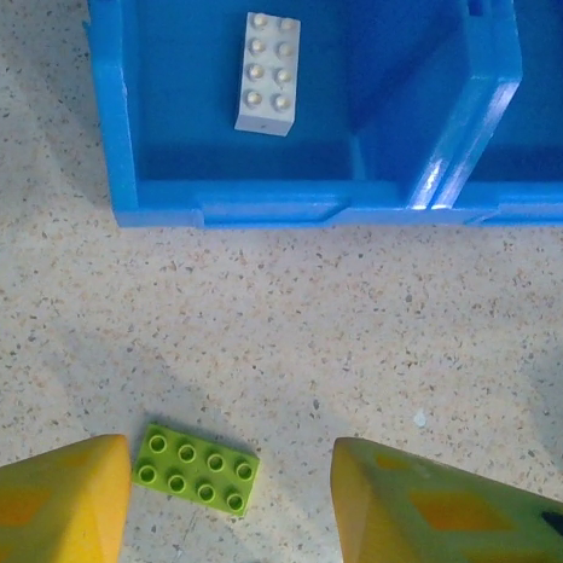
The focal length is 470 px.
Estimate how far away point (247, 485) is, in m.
0.25
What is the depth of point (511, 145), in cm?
30.0
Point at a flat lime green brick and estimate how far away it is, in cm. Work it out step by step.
Pixel: (197, 468)
Endpoints: (139, 451), (253, 487)
Span in pixels = sqrt((253 - 139)^2 + (487 - 451)^2) = 120 px
True span ≈ 6.3 cm
Depth = focal length * true span / span in pixels = 470 * 6.3 / 120 = 24.7 cm
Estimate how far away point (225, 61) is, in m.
0.28
